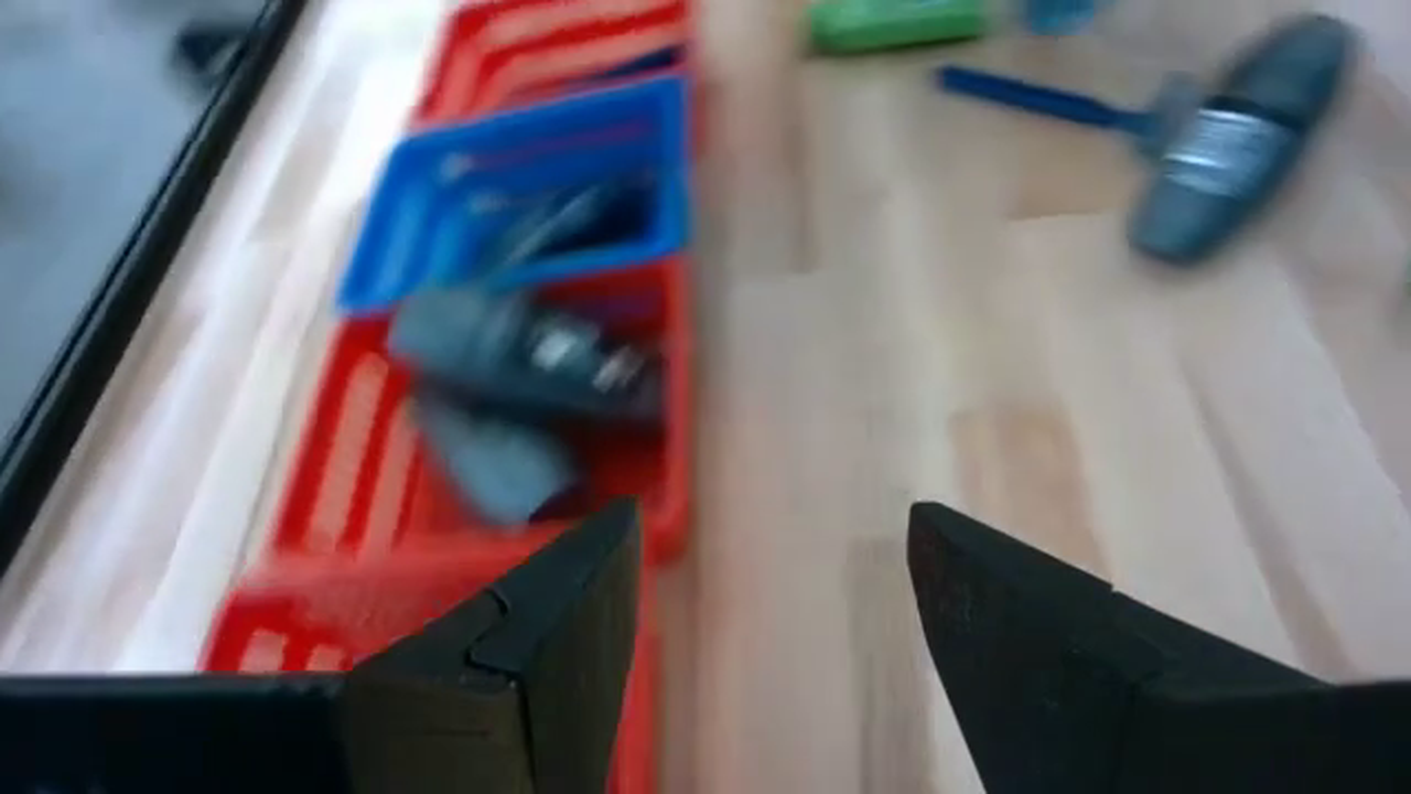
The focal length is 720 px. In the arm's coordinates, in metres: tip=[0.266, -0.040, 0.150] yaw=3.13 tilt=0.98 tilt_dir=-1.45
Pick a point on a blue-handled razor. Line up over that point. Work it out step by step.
Blue-handled razor: at (1037, 98)
Spot straight below the gripper: (832, 728)
Offset right in the picture ≈ 0.127 m
Offset up in the picture ≈ 0.271 m
Picture right, in the arm's axes = (cos(yaw), sin(yaw)) = (cos(3.13), sin(3.13)) = (-1.000, 0.012)
Picture up, in the arm's axes = (-sin(yaw), cos(yaw)) = (-0.012, -1.000)
Move = offset right · picture right + offset up · picture up = 0.127 · (-1.000, 0.012) + 0.271 · (-0.012, -1.000) = (-0.130, -0.269) m
Goal = tip + move = (0.266, -0.040) + (-0.130, -0.269) = (0.136, -0.309) m
Distance to move = √((-0.130)² + (-0.269)²) = 0.299 m
Lined up before the move (within 0.02 m)? 0.299 ≥ 0.02, so no
